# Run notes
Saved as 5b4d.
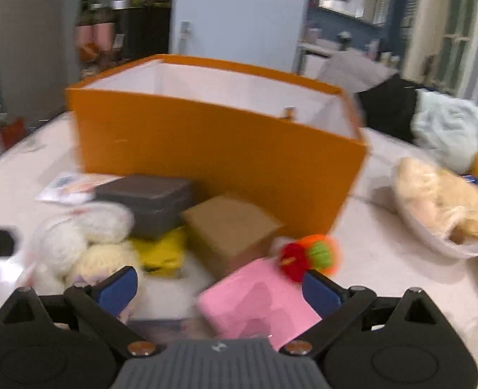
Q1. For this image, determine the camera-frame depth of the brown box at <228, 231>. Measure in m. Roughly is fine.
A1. About 0.2 m.

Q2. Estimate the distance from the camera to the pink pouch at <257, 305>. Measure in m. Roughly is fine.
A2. About 0.2 m.

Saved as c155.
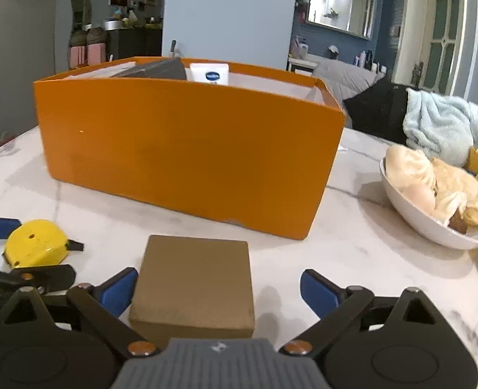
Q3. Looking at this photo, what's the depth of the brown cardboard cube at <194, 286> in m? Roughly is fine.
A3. About 0.1 m.

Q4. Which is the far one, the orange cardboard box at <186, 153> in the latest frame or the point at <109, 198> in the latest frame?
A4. The point at <109, 198> in the latest frame.

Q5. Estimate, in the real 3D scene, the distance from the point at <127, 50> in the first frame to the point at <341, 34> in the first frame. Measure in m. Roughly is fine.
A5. About 2.1 m.

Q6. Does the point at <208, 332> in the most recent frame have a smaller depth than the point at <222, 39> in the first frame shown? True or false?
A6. True.

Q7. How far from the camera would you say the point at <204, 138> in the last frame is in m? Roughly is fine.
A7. About 0.2 m.

